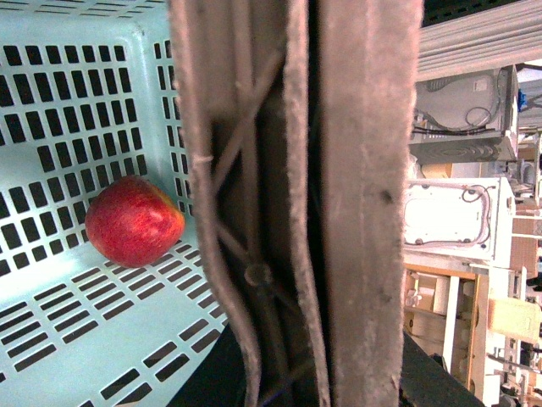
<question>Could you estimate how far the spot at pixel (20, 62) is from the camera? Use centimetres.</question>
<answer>23.8 centimetres.</answer>
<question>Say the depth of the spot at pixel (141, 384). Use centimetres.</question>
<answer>20.7 centimetres.</answer>
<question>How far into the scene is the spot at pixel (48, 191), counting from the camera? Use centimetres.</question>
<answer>27.6 centimetres.</answer>
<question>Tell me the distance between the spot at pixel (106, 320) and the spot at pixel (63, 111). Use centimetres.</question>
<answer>16.8 centimetres.</answer>
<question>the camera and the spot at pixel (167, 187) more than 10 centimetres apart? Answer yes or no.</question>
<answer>Yes.</answer>
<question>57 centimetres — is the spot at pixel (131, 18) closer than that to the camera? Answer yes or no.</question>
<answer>Yes.</answer>
